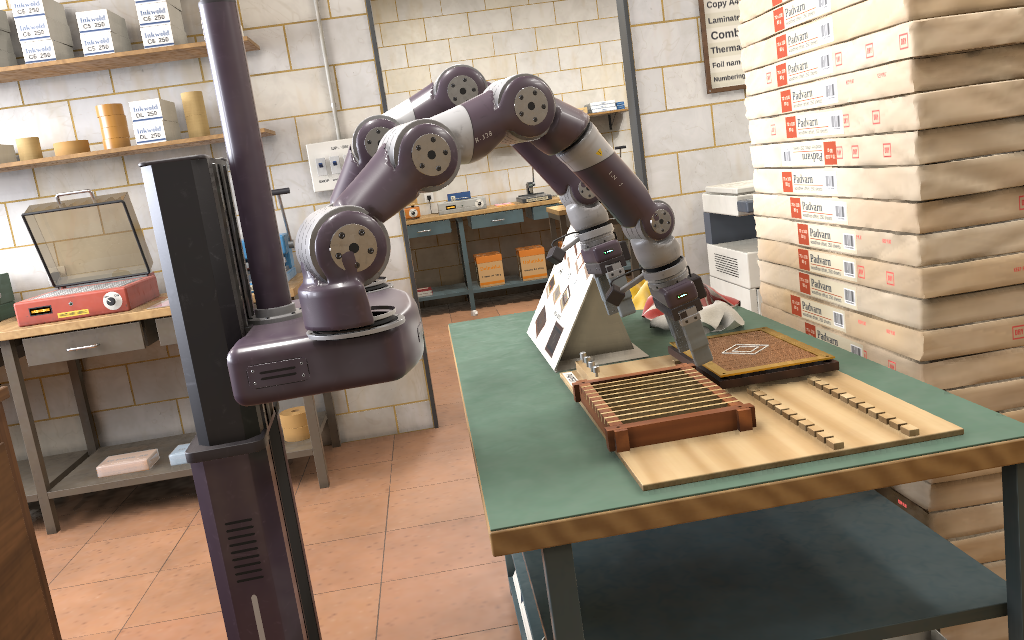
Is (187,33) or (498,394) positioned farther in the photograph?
(187,33)

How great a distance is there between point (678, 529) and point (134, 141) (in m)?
3.37

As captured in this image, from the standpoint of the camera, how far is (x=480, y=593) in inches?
102.00

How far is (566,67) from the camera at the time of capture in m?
8.02

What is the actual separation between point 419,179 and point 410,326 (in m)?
0.20

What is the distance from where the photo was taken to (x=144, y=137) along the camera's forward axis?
12.126 feet

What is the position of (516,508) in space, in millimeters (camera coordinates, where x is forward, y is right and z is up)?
(1077, 6, -232)

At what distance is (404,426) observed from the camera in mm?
4309

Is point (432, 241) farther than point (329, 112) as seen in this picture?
Yes

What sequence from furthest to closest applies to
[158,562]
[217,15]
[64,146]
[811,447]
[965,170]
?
[64,146] > [158,562] > [965,170] > [217,15] > [811,447]

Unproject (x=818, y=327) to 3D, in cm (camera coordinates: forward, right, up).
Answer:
(180.3, 63.2, -1.5)

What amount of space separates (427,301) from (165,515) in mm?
4759

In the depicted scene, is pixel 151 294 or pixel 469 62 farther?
pixel 469 62

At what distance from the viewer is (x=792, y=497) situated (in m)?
1.06

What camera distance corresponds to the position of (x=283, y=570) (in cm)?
127.4

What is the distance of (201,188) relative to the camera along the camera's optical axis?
117.8 centimetres

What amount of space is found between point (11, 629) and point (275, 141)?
2561 mm

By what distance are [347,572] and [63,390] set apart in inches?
81.37

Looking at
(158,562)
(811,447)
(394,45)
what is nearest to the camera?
(811,447)

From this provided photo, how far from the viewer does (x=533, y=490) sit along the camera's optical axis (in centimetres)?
112.7

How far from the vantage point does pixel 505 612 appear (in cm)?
246.1

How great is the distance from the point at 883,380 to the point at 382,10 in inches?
284.02

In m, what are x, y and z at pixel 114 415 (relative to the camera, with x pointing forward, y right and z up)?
(4.151, -1.888, -0.454)
